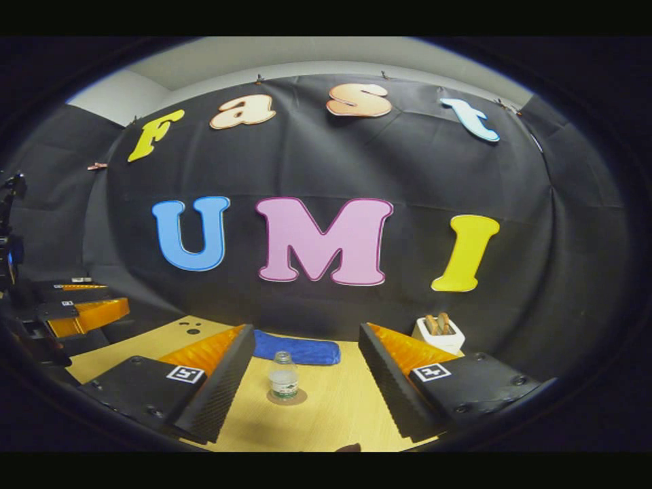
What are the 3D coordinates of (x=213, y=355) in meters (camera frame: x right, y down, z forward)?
(-0.057, 0.064, 0.091)

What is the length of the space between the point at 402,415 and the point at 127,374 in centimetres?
11.8

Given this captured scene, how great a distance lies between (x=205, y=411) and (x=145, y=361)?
4.2 centimetres

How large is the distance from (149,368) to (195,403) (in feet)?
0.10

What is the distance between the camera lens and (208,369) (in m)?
0.08

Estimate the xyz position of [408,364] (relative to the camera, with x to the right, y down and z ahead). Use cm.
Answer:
(4.3, 6.4, 8.9)

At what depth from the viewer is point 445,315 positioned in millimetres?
646

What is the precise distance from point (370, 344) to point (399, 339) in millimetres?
18

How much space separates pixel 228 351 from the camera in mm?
96

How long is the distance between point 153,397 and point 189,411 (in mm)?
15

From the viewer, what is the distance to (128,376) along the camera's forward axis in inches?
1.79

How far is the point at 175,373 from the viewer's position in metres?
0.06

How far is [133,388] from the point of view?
0.132 feet

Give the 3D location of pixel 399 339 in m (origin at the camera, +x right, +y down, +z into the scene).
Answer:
(0.046, 0.062, 0.118)

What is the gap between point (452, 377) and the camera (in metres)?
0.07

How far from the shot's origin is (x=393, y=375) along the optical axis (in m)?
0.08

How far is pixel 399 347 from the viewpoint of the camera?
108 mm

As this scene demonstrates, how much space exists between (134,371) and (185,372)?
25 millimetres
